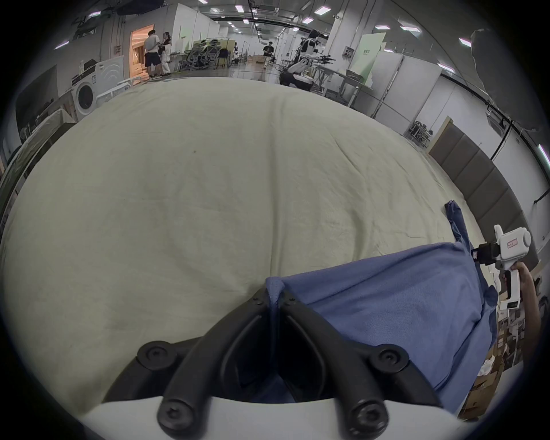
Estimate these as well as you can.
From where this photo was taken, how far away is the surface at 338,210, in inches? 6.0 in
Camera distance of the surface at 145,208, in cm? 10.8 cm
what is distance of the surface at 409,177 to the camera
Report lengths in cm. 28.9 cm
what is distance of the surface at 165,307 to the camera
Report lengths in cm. 7.5 cm
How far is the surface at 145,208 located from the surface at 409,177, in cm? 47.0 cm
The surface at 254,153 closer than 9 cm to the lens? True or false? False
